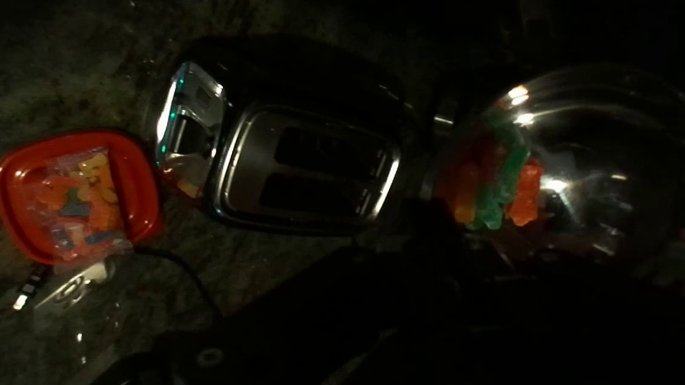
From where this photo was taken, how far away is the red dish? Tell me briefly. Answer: Maybe 48.1 centimetres.
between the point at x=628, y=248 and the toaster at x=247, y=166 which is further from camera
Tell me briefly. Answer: Probably the toaster at x=247, y=166.
